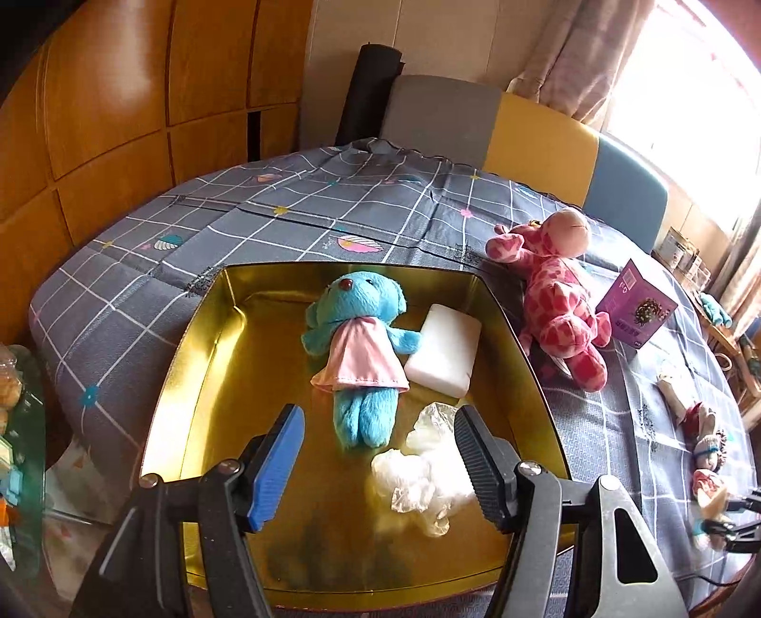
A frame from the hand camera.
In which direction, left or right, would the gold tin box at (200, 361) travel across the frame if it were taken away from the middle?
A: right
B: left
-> B: left
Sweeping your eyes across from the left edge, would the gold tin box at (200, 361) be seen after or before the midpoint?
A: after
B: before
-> B: before
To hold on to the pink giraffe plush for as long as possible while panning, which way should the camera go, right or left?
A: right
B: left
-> A: right
